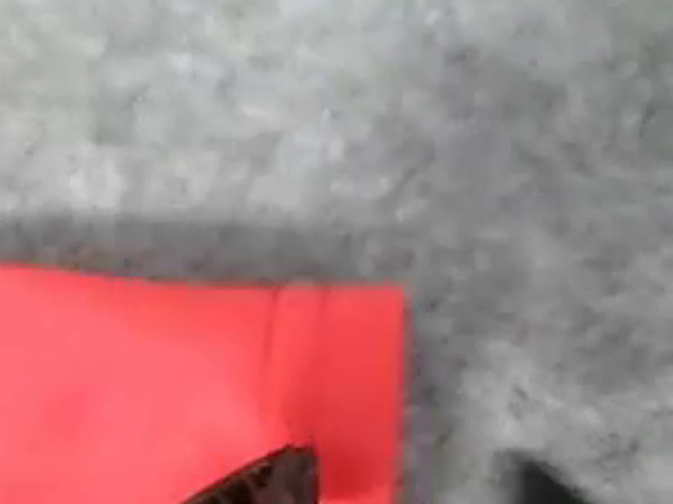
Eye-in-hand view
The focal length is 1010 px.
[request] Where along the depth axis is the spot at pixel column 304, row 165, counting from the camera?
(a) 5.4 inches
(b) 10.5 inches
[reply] a
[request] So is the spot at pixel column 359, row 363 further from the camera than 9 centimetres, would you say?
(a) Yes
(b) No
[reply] a
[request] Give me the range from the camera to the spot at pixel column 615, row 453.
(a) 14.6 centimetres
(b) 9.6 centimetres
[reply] a
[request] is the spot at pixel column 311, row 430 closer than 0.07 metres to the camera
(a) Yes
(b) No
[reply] b
